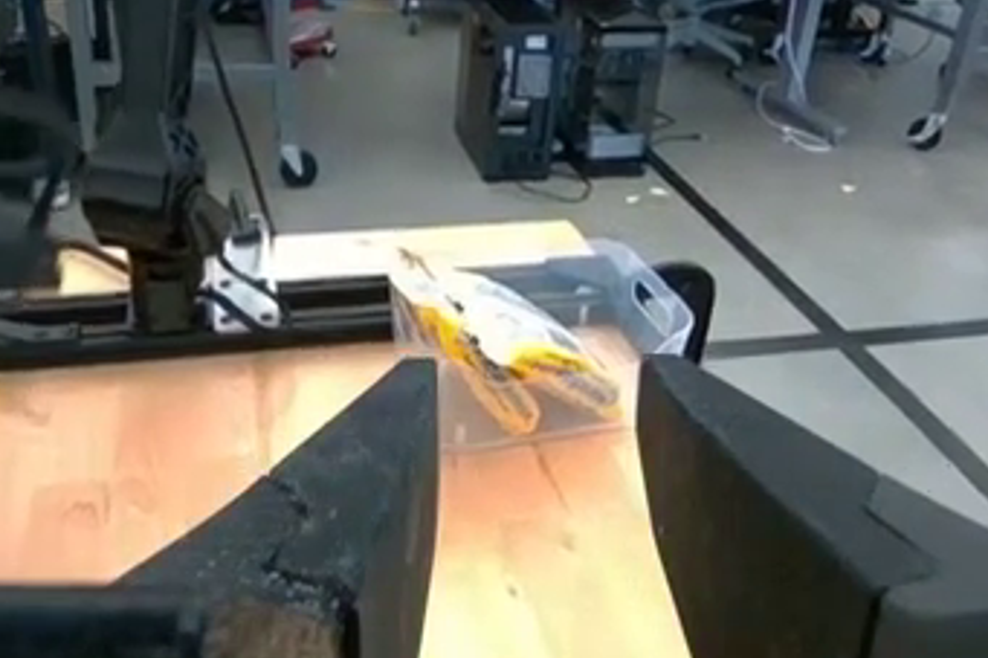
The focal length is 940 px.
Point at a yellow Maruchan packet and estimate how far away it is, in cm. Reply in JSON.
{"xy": [528, 366], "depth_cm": 60.8}
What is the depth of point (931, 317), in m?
2.484
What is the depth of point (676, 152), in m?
3.399
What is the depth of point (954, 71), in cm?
352.3
